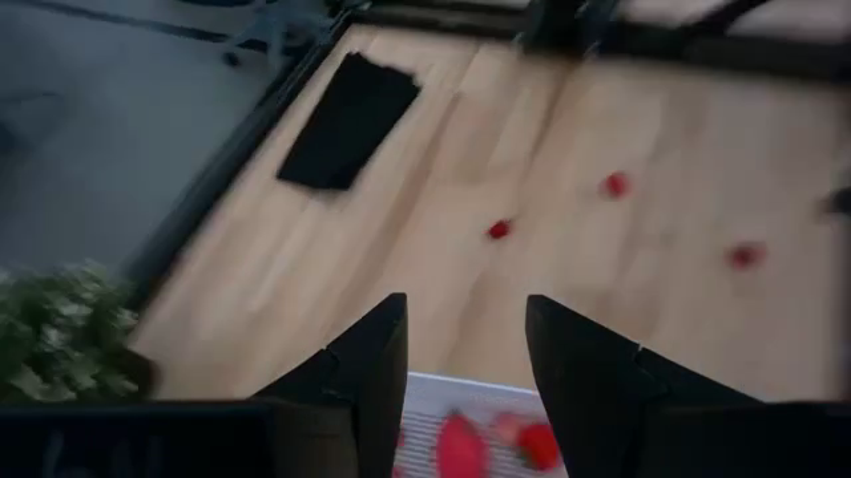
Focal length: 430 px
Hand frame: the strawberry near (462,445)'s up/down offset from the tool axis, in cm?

down by 23.5 cm

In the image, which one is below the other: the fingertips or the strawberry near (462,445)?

the strawberry near (462,445)

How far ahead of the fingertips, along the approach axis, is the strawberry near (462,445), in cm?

19.2 cm

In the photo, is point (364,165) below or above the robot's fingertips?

above

